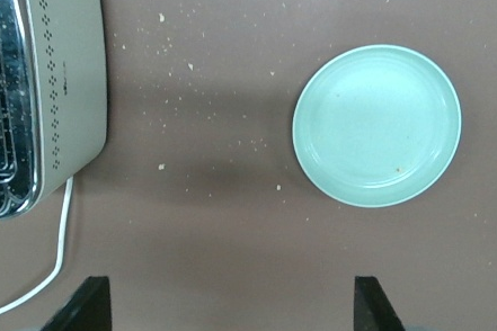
left or right: which way does the toaster go to reach the green plate at (378, 118)?
right
quick one: in the image, would the toaster go down or up to get to the green plate at (378, 118)?
down
width of the green plate at (378, 118) more than 400 millimetres? Yes or no?
no
What is the depth of the toaster relative to the green plate at (378, 118), as seen from the camera: closer or farther?
closer
